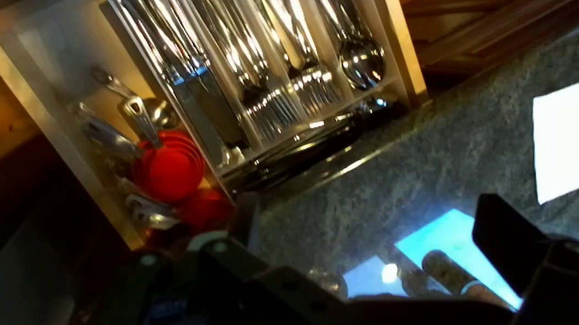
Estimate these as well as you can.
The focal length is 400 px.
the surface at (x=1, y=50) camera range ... 40.9 centimetres
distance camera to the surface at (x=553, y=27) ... 51.6 centimetres
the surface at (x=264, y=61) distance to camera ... 52.3 centimetres
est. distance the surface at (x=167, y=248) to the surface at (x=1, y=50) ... 29.4 centimetres
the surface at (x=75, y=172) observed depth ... 46.2 centimetres
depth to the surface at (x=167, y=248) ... 54.0 centimetres
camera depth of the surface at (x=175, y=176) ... 53.0 centimetres
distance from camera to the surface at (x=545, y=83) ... 48.6 centimetres
